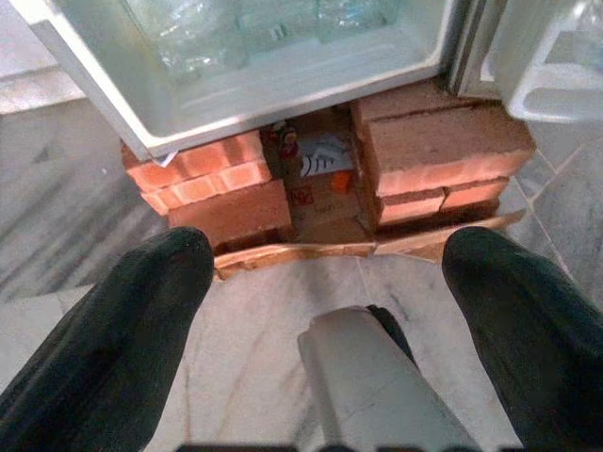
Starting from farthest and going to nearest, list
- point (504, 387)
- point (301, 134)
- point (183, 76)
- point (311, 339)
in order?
1. point (301, 134)
2. point (183, 76)
3. point (311, 339)
4. point (504, 387)

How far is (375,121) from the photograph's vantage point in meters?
0.511

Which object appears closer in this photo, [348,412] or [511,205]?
[348,412]

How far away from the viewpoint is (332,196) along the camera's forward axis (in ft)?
2.189

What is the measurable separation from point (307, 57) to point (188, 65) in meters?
0.154

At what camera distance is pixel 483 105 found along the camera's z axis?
1.631 feet

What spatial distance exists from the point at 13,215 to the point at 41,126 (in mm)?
222

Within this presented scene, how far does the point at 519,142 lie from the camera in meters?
0.470

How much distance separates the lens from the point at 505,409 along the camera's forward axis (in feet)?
0.256

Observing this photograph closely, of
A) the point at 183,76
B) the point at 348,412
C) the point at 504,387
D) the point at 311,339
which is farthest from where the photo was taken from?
the point at 183,76

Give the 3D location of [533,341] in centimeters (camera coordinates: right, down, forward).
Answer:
(3.9, 2.0, 6.6)

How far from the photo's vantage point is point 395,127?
500 mm

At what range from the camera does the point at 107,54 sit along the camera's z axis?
38.8cm

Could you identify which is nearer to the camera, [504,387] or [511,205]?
[504,387]

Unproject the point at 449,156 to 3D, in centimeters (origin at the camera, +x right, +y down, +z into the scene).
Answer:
(17.6, -8.3, 47.2)

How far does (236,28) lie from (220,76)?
6.4 centimetres

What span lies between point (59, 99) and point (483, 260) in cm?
103.0

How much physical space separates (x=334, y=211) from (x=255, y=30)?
0.302m

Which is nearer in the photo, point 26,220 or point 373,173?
point 373,173

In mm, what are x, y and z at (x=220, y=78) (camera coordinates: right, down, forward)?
(-114, -192, 506)

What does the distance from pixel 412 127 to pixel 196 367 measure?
46.0 cm

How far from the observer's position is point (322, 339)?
10.10 inches

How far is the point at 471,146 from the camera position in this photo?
475mm
